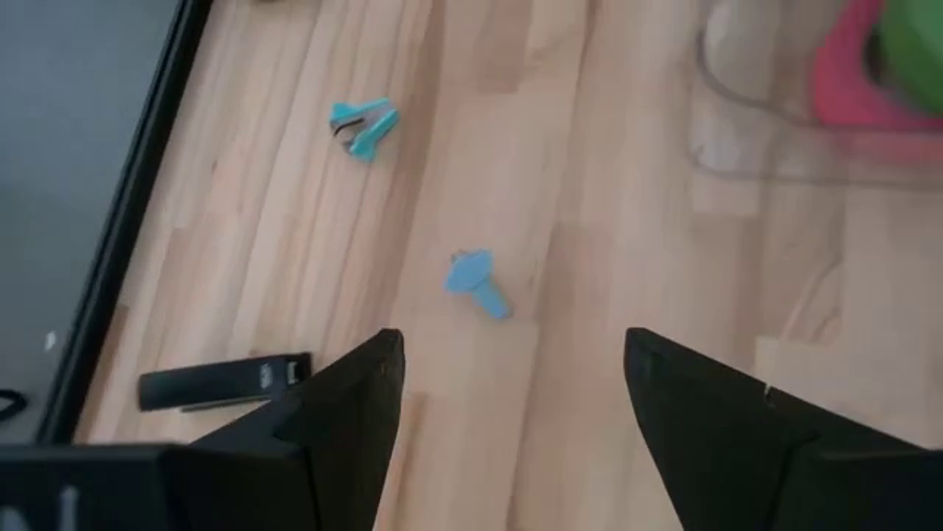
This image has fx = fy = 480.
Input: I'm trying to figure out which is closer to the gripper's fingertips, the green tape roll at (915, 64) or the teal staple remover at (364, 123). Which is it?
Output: The green tape roll.
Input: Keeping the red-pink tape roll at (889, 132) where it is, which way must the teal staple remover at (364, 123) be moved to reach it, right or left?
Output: Right.
